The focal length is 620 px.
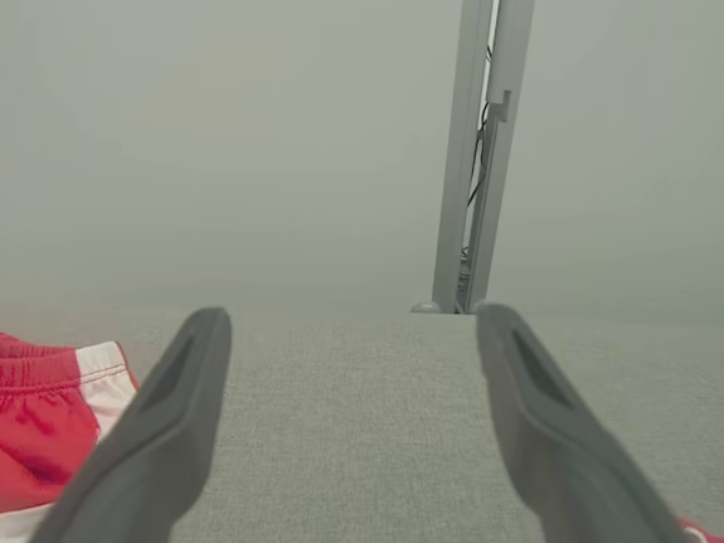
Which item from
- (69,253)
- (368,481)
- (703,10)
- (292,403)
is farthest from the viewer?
(69,253)

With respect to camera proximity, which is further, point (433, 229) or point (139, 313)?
point (433, 229)

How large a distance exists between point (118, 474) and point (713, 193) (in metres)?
0.785

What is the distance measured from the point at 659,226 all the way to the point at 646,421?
45.4 centimetres

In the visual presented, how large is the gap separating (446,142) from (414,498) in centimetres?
48.2

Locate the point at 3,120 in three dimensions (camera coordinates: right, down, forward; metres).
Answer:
(-0.398, -0.167, 0.681)

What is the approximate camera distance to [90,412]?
287mm

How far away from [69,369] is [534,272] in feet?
1.923

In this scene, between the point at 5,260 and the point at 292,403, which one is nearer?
the point at 292,403

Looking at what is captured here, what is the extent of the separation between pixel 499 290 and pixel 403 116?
24.7cm

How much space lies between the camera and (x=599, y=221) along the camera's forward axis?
0.730 meters

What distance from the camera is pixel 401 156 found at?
2.277ft

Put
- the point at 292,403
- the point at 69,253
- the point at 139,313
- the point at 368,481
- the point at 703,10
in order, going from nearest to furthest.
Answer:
1. the point at 368,481
2. the point at 292,403
3. the point at 139,313
4. the point at 703,10
5. the point at 69,253

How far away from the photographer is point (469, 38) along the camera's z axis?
647mm

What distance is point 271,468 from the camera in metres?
0.293

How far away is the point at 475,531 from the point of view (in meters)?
0.262

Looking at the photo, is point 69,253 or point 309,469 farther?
point 69,253

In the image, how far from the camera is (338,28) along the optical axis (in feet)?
2.103

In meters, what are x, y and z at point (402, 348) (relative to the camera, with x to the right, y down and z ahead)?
(0.027, 0.052, 0.414)

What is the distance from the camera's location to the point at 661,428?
1.098 ft

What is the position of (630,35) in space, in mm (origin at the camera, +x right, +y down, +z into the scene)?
(281, -247, 646)

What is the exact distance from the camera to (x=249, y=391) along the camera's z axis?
35.6 centimetres

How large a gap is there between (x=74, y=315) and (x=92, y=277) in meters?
0.326
